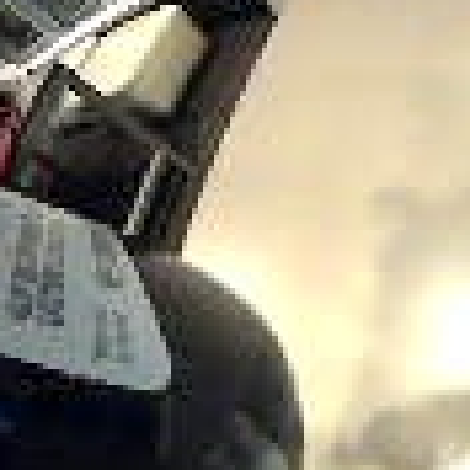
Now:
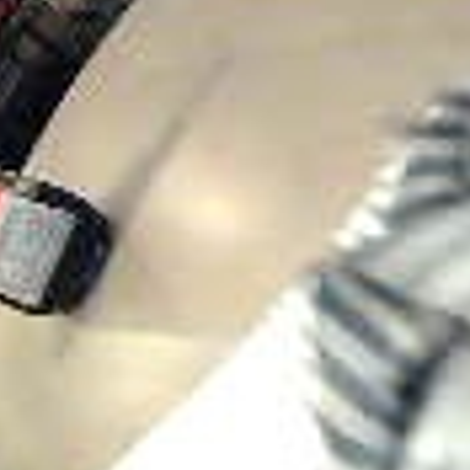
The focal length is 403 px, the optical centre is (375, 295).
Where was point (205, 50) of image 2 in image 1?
[399, 137]
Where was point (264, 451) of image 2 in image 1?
out of view
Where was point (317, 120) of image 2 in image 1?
out of view
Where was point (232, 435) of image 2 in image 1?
out of view
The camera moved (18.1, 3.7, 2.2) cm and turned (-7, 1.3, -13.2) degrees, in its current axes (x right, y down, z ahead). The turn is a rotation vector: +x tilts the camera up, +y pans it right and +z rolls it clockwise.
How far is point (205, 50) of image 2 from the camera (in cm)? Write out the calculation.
Match in image 1: (399, 137)
Lens distortion: too large to triangulate
Depth by eye ≈ 27.6 cm
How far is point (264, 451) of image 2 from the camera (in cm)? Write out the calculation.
Match in image 1: out of view, so can't triangulate
Depth by eye ≈ 17.4 cm
